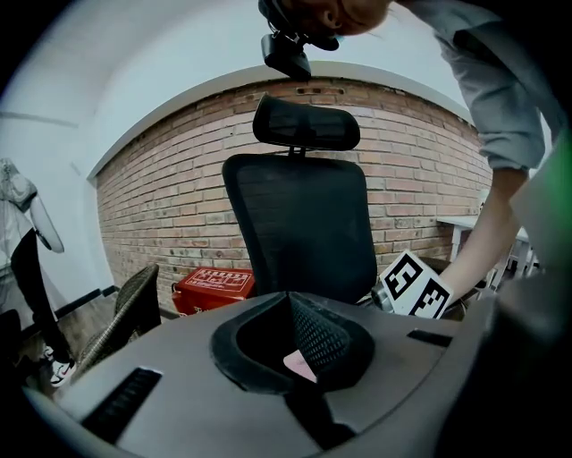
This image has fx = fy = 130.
In camera coordinates, pixel [365, 313] has a depth of 7 centimeters.
In camera coordinates, pixel [197, 153] has a depth of 61 centimeters.
In camera coordinates, pixel [366, 145] has a depth of 55 centimeters.
